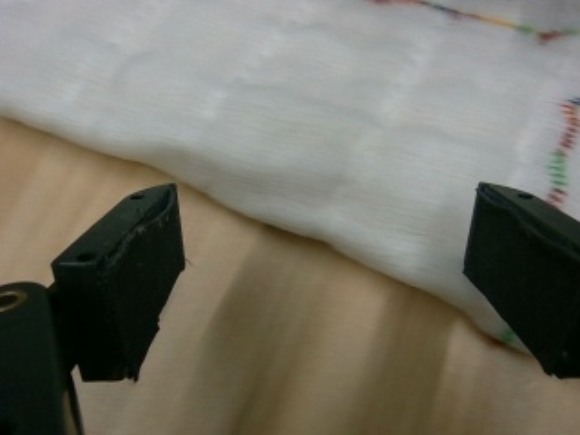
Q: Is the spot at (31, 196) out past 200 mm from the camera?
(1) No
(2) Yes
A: (1) No
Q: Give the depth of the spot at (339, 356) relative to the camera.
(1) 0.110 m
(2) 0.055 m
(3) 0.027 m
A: (1) 0.110 m
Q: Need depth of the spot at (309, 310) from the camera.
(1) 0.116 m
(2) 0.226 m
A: (1) 0.116 m
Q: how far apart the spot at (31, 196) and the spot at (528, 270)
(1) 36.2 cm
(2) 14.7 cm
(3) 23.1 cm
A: (2) 14.7 cm
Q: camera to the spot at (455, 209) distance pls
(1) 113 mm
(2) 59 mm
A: (1) 113 mm
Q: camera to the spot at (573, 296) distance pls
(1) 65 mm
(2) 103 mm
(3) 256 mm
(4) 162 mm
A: (1) 65 mm
